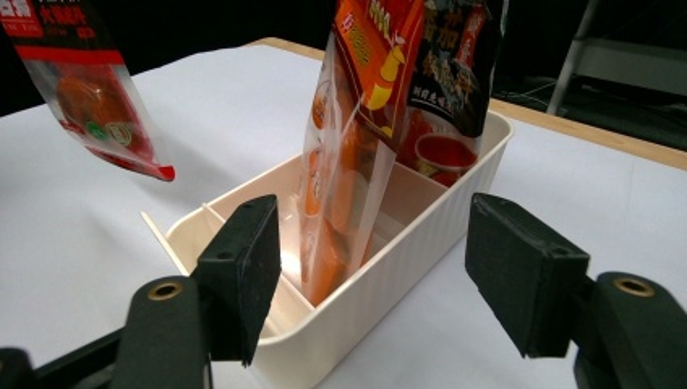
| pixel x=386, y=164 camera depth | 0.130 metres. |
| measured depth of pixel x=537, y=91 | 1.851 metres. |
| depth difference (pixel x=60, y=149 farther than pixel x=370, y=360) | 0.207 metres. |
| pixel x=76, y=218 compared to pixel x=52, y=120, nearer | Pixel x=76, y=218. |
